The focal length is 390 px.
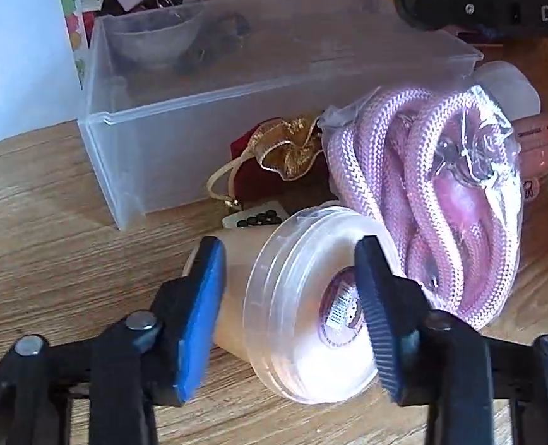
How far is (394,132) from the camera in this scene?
13.3 centimetres

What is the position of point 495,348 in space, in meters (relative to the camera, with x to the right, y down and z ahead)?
(0.049, 0.031, 0.075)

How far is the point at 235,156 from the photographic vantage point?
0.20 meters

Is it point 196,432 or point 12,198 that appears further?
point 12,198

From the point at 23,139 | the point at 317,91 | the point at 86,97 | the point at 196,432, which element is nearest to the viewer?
the point at 196,432

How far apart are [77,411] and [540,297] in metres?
0.24

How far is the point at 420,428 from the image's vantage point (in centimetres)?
14.3

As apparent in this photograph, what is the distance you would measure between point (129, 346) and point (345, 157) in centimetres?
9.6

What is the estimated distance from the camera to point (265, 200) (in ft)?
0.68

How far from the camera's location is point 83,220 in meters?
0.22

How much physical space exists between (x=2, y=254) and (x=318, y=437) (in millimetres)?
205

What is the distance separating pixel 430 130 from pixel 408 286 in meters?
0.06

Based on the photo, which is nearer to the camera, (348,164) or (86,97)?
(348,164)

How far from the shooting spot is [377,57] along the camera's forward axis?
1.101 feet

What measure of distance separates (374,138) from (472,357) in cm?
8.7

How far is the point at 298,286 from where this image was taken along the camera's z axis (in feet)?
0.37

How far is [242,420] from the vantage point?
0.15 meters

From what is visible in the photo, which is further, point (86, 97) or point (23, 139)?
point (23, 139)

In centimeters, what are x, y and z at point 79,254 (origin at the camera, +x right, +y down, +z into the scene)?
(-11.2, 2.2, 20.5)

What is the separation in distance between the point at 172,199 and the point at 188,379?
0.16 meters

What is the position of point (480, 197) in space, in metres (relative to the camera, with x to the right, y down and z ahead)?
(0.081, -0.007, 0.139)

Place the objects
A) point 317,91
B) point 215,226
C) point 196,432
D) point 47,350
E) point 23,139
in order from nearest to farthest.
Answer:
1. point 47,350
2. point 196,432
3. point 317,91
4. point 215,226
5. point 23,139

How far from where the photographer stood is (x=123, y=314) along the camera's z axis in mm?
182
